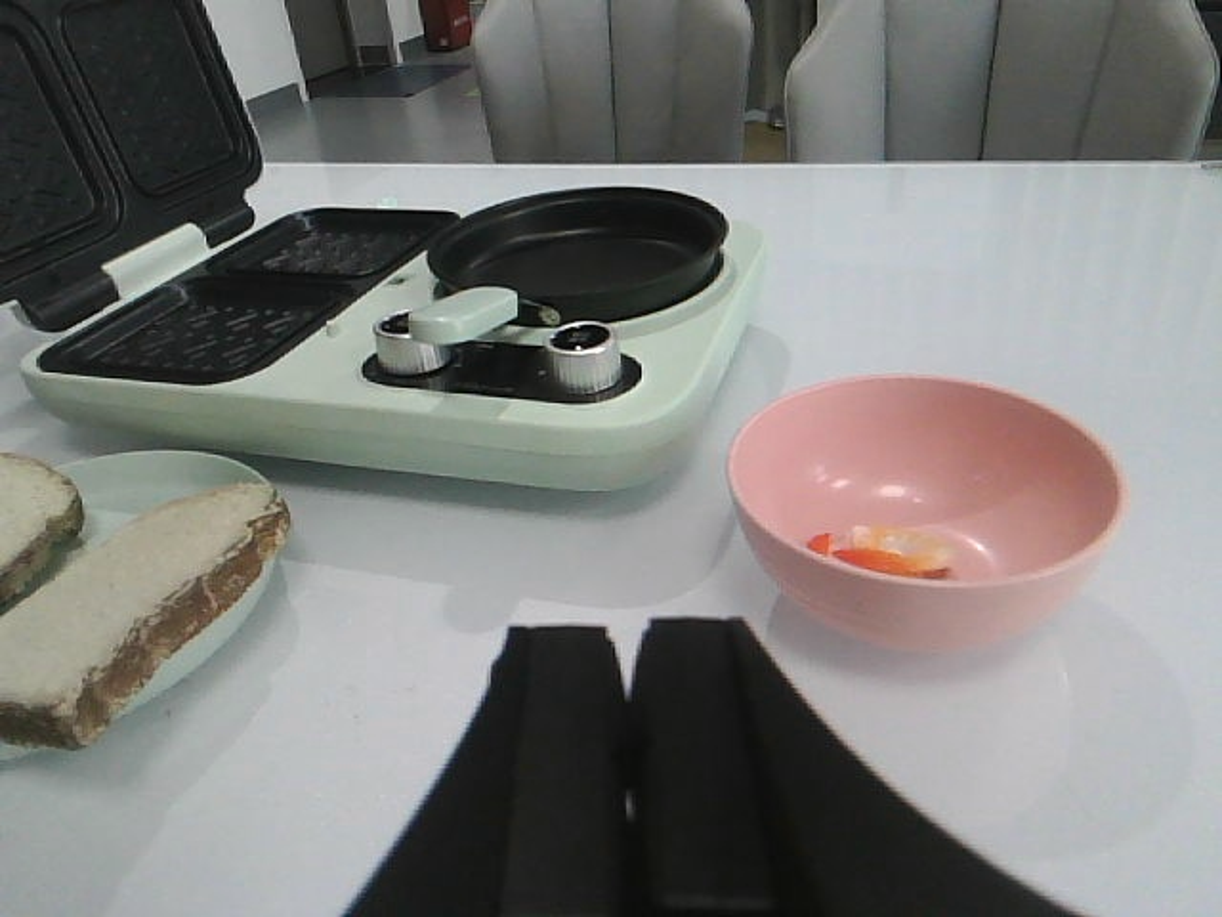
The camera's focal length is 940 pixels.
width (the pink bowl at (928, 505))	0.12m.
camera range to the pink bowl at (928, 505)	0.38m.
